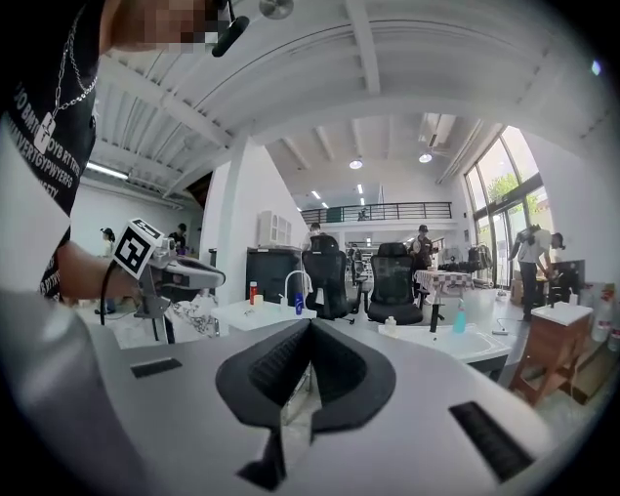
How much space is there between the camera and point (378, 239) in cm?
721.3

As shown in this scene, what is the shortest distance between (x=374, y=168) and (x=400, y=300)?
7261mm

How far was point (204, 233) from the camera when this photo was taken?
1915 millimetres

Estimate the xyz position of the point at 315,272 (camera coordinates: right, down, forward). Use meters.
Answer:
(0.059, 0.253, 1.476)

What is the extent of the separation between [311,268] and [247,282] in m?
0.743

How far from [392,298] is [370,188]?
690.4cm

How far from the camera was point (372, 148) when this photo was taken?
5738 millimetres

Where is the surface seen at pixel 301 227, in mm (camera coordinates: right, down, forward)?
(-303, -690, 5009)

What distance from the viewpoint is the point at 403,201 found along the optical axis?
6171mm

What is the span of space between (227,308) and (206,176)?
2726mm

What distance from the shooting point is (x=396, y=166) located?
6.150 meters

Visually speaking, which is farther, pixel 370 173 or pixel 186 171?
pixel 370 173

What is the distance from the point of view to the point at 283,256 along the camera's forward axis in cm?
153.5

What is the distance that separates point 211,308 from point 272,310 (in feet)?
2.273

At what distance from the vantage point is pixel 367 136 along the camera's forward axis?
5012 millimetres

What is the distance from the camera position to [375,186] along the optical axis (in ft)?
22.511

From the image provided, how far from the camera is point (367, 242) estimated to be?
745.3 centimetres

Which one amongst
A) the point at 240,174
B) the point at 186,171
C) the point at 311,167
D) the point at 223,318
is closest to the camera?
the point at 223,318

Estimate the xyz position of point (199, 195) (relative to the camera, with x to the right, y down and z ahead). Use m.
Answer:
(-2.548, -1.201, 2.823)

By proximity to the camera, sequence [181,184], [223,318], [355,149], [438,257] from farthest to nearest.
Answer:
[355,149]
[438,257]
[181,184]
[223,318]

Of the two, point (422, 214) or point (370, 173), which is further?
point (370, 173)

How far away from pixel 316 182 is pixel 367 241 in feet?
13.660

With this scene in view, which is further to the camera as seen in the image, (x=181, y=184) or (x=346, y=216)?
(x=346, y=216)
